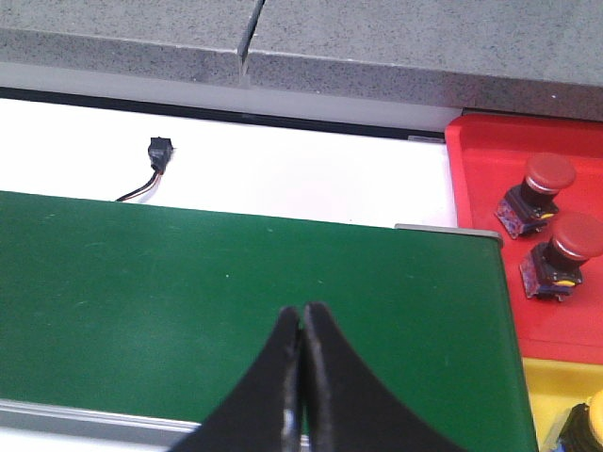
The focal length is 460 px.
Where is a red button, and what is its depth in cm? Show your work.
Position in the image: (577, 231)
Opposite edges: (577, 213), (577, 259)
Apparent size = 259 − 213 = 46 px
Physical size ≈ 3.5 cm
Depth = focal length × physical size ÷ apparent size = 460 × 3.5 ÷ 46 = 35.0 cm
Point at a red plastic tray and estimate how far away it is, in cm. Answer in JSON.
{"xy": [491, 148], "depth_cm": 48.1}
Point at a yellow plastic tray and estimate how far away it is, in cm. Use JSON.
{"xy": [560, 385], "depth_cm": 33.0}
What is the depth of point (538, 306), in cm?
37.8
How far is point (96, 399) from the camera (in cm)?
26.5
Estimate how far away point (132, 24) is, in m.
0.449
